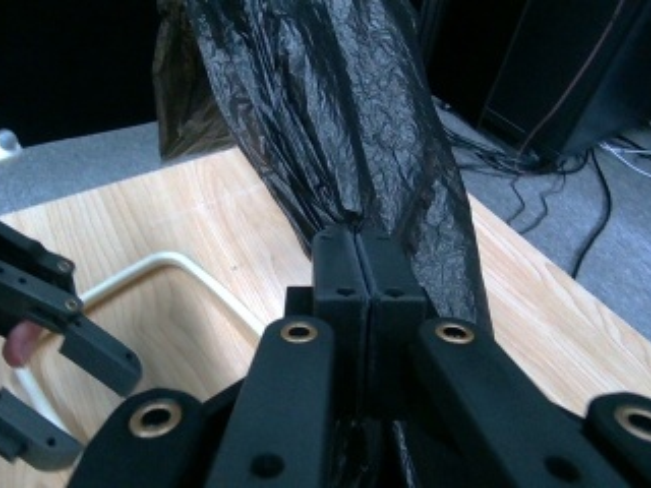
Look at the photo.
Distance between the spot at pixel (550, 312) and the spot at pixel (21, 430) please
A. 9.1 inches
B. 16.1 inches
B
Any idea how far the spot at pixel (68, 153) is from the spot at pixel (554, 33)?
A. 94.1 inches
B. 154.8 inches
C. 57.2 inches
D. 34.8 inches
C
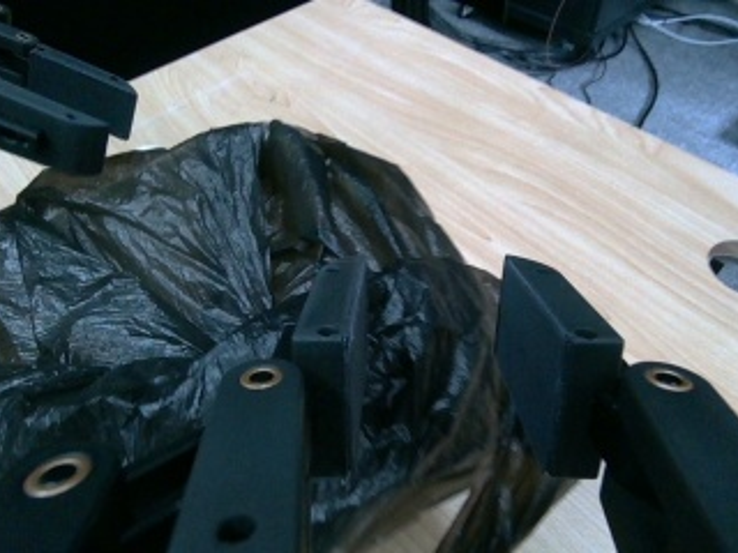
Distance between the spot at pixel (3, 171) and the spot at pixel (270, 47) please
A. 11.5 inches
B. 6.5 inches
A
Any idea how far the spot at pixel (501, 44) is from the spot at pixel (582, 468)?
A. 67.6 inches
B. 32.2 inches
A
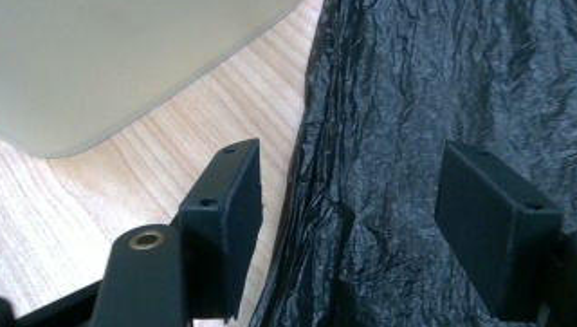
Distance between the spot at pixel (321, 80) and the spot at pixel (105, 42) please
A. 5.7 inches
B. 3.0 inches
B
Any idea how far the spot at pixel (177, 239) is from the spot at pixel (146, 161)?
A. 3.4 inches
B. 9.1 inches
C. 5.6 inches
A
